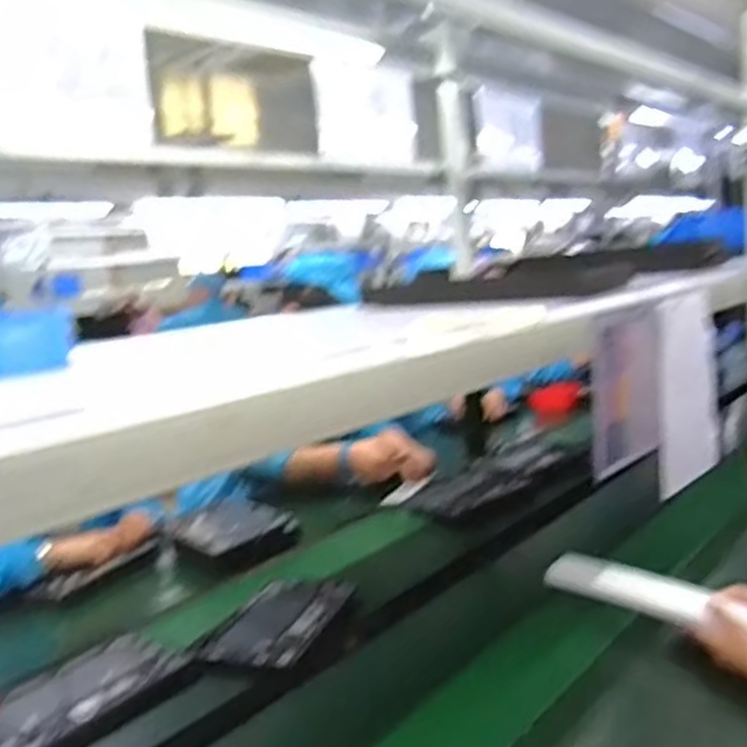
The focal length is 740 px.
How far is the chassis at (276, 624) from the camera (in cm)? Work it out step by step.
Edges: (197, 655), (354, 587)
Physical size ≈ 26.9 cm
Size in the image = √((354 − 197)² + (655 − 587)²) = 171 px
Distance from the camera = focal length × physical size / size in the image = 740 × 26.9 / 171 = 116.4 cm
